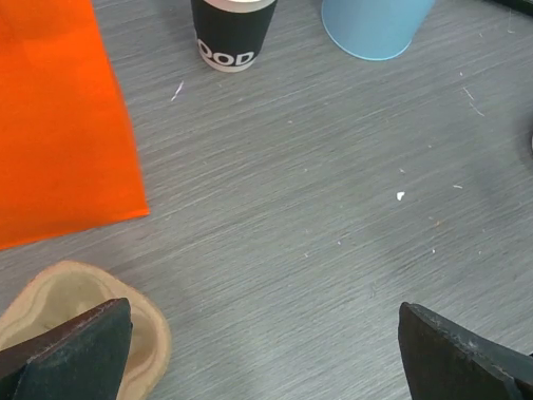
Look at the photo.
How far must the jaws travel forward to reach the level of the cup located at (232,21)? Answer in a sentence. -> That'd be 12.2 inches.
Which way to the cup located at (232,21) from the tool tip, left or right? Tell me briefly. -> Easy: left.
